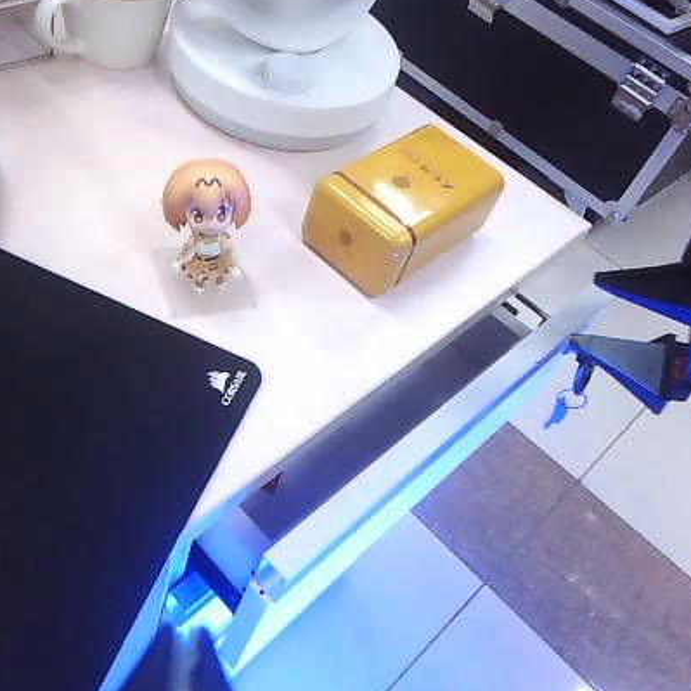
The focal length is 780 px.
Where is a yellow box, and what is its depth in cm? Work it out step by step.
Pixel: (416, 196)
Opposite edges: (323, 256), (474, 154)
Size in pixels = sqrt((474 - 323)^2 + (256 - 154)^2) = 182 px
Physical size: about 14.4 cm
Distance from the camera = focal length * physical size / size in pixels = 780 * 14.4 / 182 = 61.7 cm
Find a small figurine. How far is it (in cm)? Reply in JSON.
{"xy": [205, 196], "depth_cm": 47.6}
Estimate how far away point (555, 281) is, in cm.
175.7
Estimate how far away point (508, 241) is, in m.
0.645
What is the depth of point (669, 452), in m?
1.502
